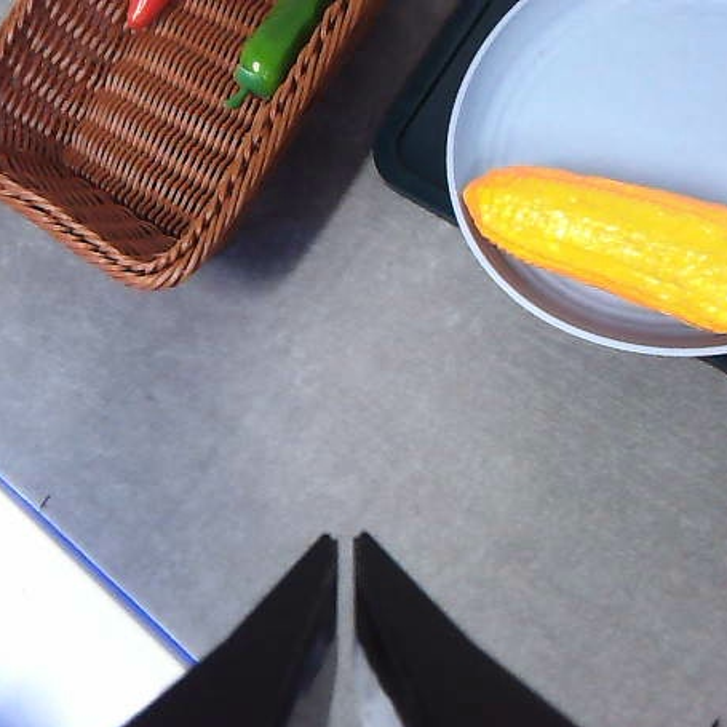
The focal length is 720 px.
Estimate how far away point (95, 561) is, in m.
0.393
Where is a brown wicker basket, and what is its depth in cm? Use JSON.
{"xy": [130, 135], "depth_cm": 42.8}
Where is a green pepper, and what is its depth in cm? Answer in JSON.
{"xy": [274, 48], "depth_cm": 36.5}
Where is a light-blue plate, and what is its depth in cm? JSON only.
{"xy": [649, 82], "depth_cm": 33.7}
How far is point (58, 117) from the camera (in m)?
0.437
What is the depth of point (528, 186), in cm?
30.4
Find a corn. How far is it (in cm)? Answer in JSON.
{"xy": [633, 243], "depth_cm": 28.3}
